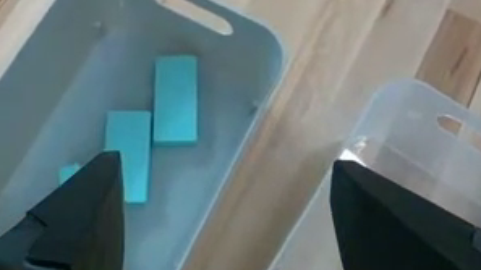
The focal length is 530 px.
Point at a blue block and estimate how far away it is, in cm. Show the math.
Location: (174, 67)
Endpoints: (175, 55), (175, 144)
Size in pixels = 144 − 55 = 89 px
Physical size ≈ 6.2 cm
Depth = focal length × physical size / size in pixels = 530 × 6.2 / 89 = 36.9 cm
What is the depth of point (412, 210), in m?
0.08
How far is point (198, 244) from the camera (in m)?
0.34
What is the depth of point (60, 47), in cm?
33.8
